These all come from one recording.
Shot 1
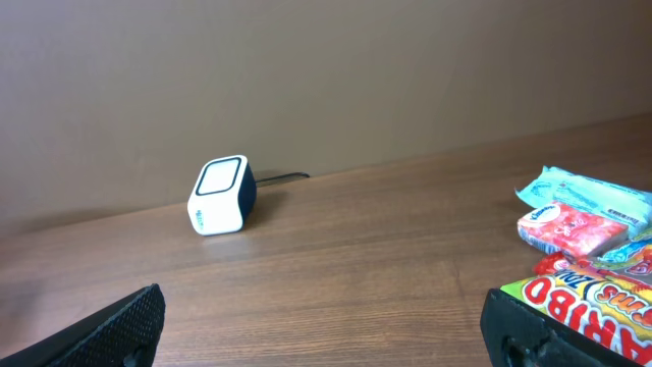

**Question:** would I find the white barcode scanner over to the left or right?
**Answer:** left

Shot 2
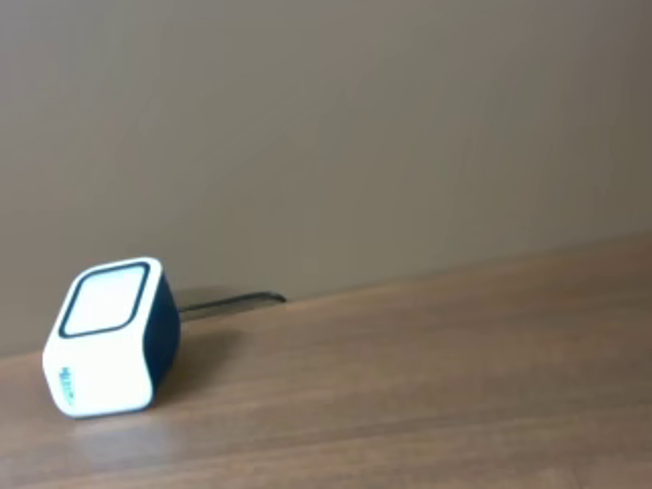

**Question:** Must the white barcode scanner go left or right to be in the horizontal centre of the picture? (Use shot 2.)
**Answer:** right

